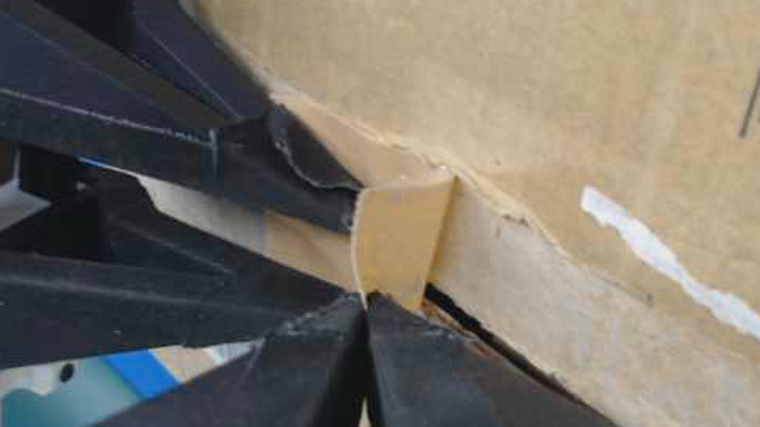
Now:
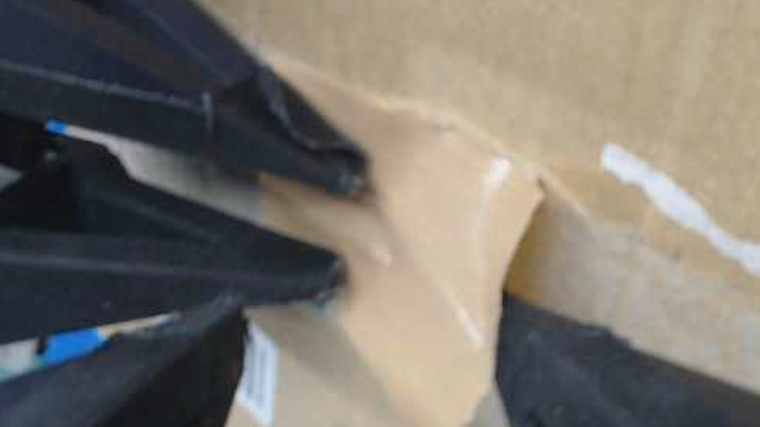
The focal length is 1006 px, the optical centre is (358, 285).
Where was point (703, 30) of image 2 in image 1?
[676, 78]
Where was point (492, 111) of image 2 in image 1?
[480, 150]
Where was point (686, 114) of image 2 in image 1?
[660, 160]
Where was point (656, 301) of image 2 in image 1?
[631, 345]
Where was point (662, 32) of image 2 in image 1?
[638, 78]
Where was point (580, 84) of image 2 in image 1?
[562, 127]
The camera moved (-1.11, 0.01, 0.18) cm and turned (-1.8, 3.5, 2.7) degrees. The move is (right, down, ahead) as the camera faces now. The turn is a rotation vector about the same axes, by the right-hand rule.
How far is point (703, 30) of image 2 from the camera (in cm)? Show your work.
Same point in image 1: (676, 78)
Lens distortion: small
Without the rotation = (676, 78) rotated by (1.8, -3.5, -2.7) degrees = (601, 35)
Shift in x = 601 − 703 = -102 px
Pixels from centre = 601 − 358 = 243 px
Depth = (focal length × move right − pixels from centre × move ahead) ÷ shift = (1006 × (-1.11) − 243 × 0.18) ÷ (-102) = (-1116.66 − 43.74) ÷ (-102) = -1160.4 ÷ (-102) = 11.4 cm
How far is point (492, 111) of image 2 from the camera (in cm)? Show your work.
Same point in image 1: (480, 150)
Lens distortion: small
Without the rotation = (480, 150) rotated by (1.8, -3.5, -2.7) degrees = (411, 114)
Shift in x = 411 − 492 = -81 px
Pixels from centre = 411 − 358 = 53 px
Depth = (focal length × move right − pixels from centre × move ahead) ÷ shift = (1006 × (-1.11) − 53 × 0.18) ÷ (-81) = (-1116.66 − 9.54) ÷ (-81) = -1126.2 ÷ (-81) = 13.9 cm
